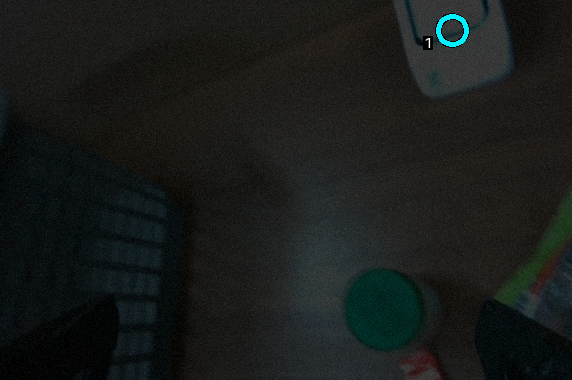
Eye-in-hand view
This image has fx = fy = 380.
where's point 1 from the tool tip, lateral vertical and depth 6.0 in right; 2.1 in up; 12.7 in forward.
